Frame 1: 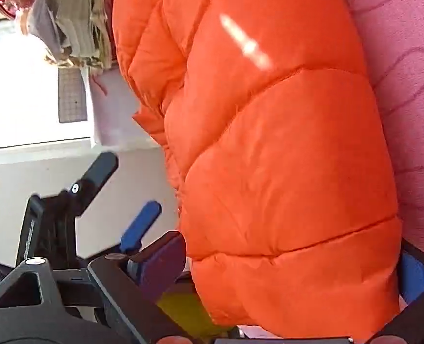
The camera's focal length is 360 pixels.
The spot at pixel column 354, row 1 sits 17cm from the camera.
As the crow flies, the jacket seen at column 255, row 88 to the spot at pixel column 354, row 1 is 10cm.
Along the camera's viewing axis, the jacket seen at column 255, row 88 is 13cm out.
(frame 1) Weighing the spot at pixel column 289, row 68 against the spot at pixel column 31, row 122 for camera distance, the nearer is the spot at pixel column 289, row 68.
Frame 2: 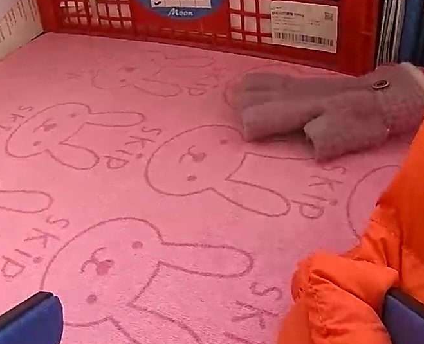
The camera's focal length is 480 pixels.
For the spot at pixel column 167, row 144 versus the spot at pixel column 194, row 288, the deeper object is the spot at pixel column 167, row 144.
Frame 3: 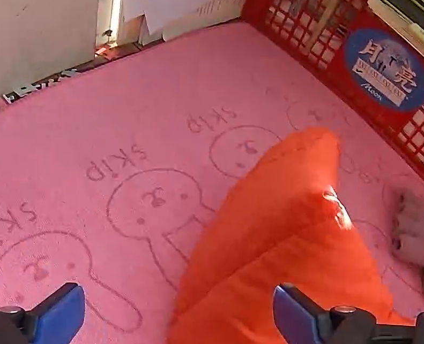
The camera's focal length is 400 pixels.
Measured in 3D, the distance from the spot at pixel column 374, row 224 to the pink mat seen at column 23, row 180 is 30cm.
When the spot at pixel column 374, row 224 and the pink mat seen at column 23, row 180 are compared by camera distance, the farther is the spot at pixel column 374, row 224.
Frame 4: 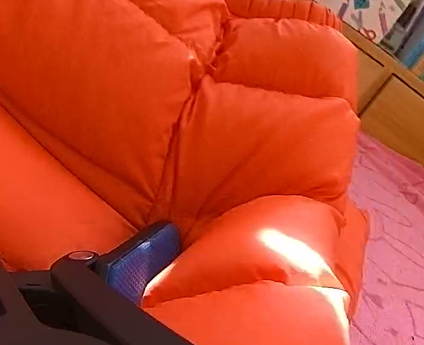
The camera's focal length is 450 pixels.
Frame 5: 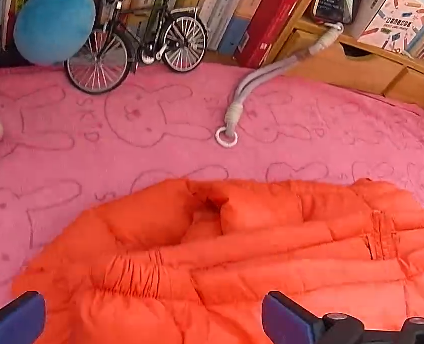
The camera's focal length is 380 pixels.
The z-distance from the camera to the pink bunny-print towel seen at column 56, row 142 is 30cm.
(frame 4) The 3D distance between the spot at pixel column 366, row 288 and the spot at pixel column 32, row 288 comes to 21cm.
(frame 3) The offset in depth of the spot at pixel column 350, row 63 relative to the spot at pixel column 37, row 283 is 18cm.
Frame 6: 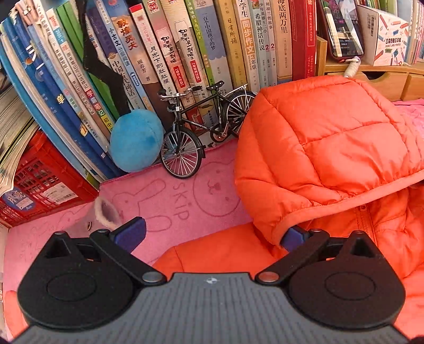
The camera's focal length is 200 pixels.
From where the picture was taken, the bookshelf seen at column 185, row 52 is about 19cm away.
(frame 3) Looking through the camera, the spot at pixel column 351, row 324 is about 9cm away.
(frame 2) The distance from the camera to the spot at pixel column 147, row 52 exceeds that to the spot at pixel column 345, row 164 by 15cm.
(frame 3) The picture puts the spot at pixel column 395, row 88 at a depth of 39cm.
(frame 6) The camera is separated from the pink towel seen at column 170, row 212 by 23cm.
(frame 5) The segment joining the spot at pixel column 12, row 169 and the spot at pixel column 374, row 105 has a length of 51cm.
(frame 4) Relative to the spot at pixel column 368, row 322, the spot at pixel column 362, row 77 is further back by 22cm.
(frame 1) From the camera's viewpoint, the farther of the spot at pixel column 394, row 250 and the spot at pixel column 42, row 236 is the spot at pixel column 42, row 236.
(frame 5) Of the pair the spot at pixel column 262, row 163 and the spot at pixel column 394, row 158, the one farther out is the spot at pixel column 394, row 158.
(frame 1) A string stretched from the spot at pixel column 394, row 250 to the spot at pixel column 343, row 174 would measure 3cm.
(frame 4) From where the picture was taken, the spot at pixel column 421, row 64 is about 45cm away.
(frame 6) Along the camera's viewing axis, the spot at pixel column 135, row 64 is 18cm out.
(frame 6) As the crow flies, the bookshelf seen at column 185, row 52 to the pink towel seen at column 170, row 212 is 19cm.
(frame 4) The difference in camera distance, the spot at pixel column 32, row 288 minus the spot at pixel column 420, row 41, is -36cm.
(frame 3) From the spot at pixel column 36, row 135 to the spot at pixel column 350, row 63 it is 33cm.
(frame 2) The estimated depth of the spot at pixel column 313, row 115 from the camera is 31cm.
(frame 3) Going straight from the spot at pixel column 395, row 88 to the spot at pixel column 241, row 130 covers 18cm.
